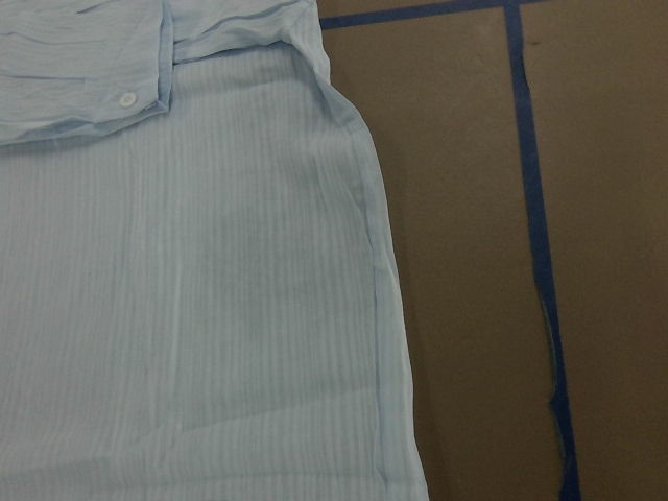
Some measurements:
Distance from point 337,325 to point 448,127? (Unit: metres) 0.139
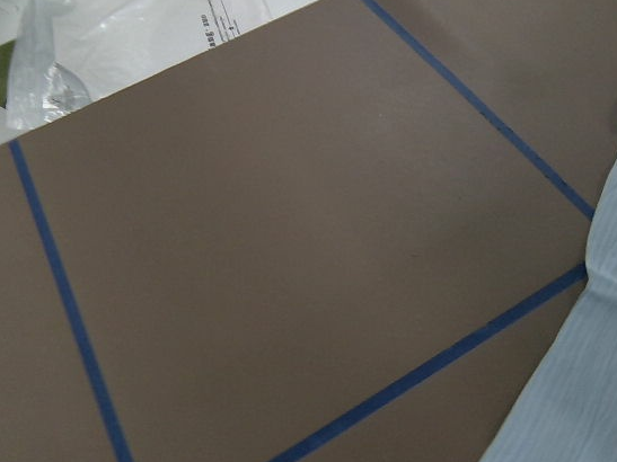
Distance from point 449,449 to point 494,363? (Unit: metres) 0.070
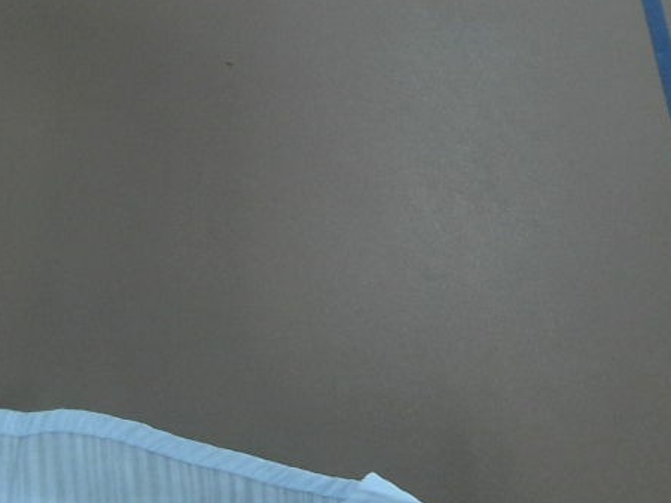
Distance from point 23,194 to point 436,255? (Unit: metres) 0.185
